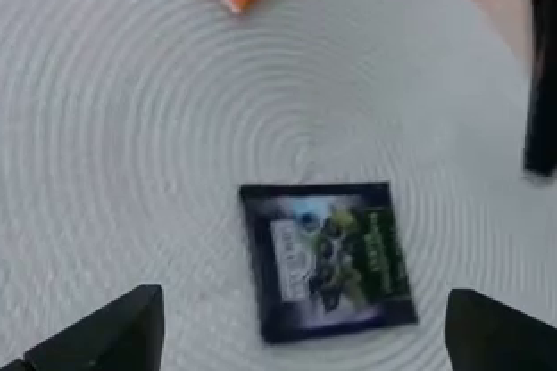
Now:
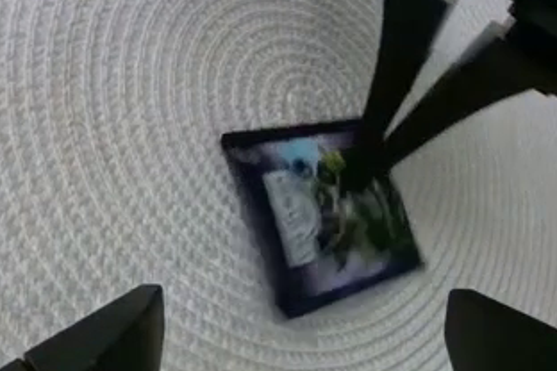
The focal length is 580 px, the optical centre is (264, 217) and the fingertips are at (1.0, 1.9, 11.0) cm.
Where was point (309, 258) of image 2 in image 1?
[300, 296]
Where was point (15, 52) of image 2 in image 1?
[76, 124]
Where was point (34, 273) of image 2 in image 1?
[88, 300]
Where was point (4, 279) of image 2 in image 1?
[64, 304]
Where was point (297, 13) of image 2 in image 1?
[306, 86]
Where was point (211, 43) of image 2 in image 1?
[232, 113]
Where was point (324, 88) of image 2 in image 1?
[328, 149]
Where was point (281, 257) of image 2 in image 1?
[276, 293]
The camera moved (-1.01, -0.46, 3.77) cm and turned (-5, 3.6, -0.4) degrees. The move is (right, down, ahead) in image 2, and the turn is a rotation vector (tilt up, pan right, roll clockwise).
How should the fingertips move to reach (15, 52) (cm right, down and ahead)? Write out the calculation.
Same point in image 1: (76, 124)
Lens distortion: small
With the camera's turn undone = (76, 124) rotated by (5, -3.6, 0.4) degrees = (32, 67)
Disparity in x = 32 - 15 = 17 px
Pixels from centre = 32 - 264 = -232 px
Depth = (focal length * move right - pixels from centre * move ahead) / disparity = (580 * (-1.01) - (-232) * 3.77) / 17 = (-585.8 - (-874.64)) / 17 = 288.84 / 17 = 17.0 cm
Right of the camera = (x - centre x) * depth / focal length = (15 - 264) * 17.0 / 580 = -7.3 cm
Down from the camera = (y - centre y) * depth / focal length = (52 - 217) * 17.0 / 580 = -4.8 cm
From the fingertips = (right, down, depth) - fingertips = (-7.3, -4.8, 17.0) - (1.0, 1.9, 11.0) = (-8.3, -6.7, 6.0) cm
Would closing now pinch that exact spot? no
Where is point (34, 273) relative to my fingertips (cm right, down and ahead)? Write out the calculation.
Same point in image 1: (88, 300)
Lens distortion: small
With the camera's turn undone = (88, 300) rotated by (5, -3.6, 0.4) degrees = (49, 249)
Disparity in y = 249 - 273 = -24 px
Pixels from centre = 249 - 217 = 32 px
Depth = (focal length * move down - pixels from centre * move ahead) / disparity = (580 * (-0.46) - 32 * 3.77) / (-24) = (-266.8 - 120.64) / (-24) = -387.44 / (-24) = 16.1 cm
Right of the camera = (x - centre x) * depth / focal length = (34 - 264) * 16.1 / 580 = -6.4 cm
Down from the camera = (y - centre y) * depth / focal length = (273 - 217) * 16.1 / 580 = 1.6 cm
From the fingertips = (right, down, depth) - fingertips = (-6.4, 1.6, 16.1) - (1.0, 1.9, 11.0) = (-7.4, -0.3, 5.1) cm
Would closing now pinch that exact spot? no
